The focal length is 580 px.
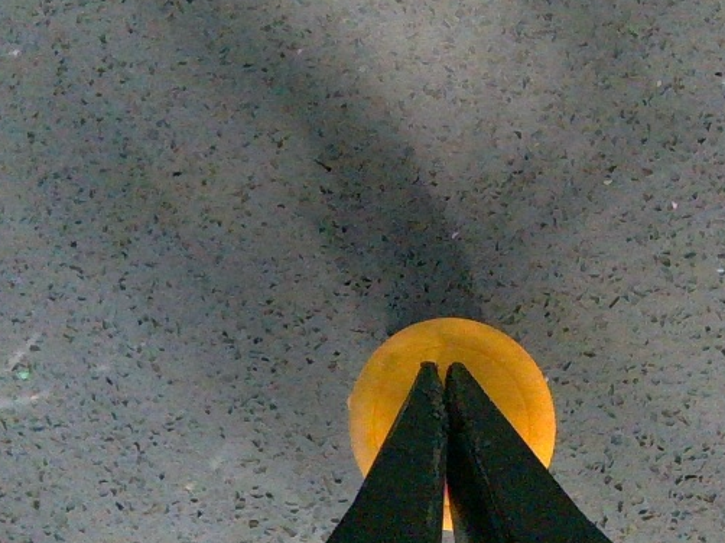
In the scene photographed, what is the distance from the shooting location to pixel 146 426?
18.7 centimetres

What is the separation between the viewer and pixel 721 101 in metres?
0.177

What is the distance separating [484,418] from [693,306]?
0.404 feet

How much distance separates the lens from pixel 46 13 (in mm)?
205

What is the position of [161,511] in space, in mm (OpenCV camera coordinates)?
(-62, 75, 184)

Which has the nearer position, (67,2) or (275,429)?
(275,429)

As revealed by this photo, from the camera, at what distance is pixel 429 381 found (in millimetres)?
92

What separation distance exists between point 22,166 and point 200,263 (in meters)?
0.071

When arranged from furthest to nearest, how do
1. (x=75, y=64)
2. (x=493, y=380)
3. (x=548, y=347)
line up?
1. (x=75, y=64)
2. (x=548, y=347)
3. (x=493, y=380)

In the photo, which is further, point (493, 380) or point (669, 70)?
point (669, 70)

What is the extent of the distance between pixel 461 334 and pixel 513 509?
0.045 meters

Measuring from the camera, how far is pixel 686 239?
0.571ft

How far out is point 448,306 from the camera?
181 millimetres

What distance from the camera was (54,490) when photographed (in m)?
0.188

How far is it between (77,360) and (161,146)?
2.95 inches

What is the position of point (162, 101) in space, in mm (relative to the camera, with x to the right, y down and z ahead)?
(-68, -58, 198)

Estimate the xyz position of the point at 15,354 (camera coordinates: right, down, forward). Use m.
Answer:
(-0.113, 0.027, 0.194)

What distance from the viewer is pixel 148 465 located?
0.610 ft

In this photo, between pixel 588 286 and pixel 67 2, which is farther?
pixel 67 2

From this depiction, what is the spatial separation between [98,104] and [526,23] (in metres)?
0.148

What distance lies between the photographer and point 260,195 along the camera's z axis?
0.191 metres

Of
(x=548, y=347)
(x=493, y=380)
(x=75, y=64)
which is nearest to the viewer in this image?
(x=493, y=380)

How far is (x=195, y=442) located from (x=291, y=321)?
0.048 meters
